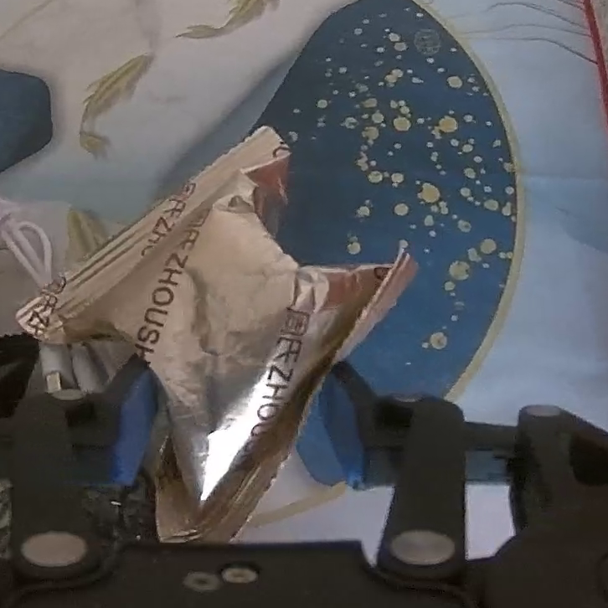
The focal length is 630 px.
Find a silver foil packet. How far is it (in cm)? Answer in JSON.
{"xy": [238, 330], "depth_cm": 14.0}
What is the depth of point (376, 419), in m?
0.101
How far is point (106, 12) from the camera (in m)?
0.271
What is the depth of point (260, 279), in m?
0.143
